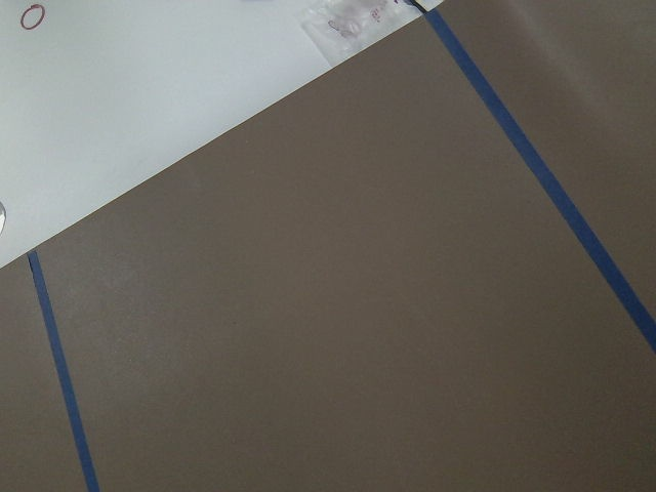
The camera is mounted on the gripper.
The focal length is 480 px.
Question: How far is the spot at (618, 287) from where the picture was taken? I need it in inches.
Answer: 12 inches.

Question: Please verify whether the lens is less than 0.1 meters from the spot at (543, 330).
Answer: No.

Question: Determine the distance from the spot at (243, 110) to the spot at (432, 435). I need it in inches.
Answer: 15 inches.

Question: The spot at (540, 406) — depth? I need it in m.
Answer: 0.30 meters.

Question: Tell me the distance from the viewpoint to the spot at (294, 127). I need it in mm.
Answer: 384 millimeters.

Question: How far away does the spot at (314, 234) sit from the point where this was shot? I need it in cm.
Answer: 36 centimeters.

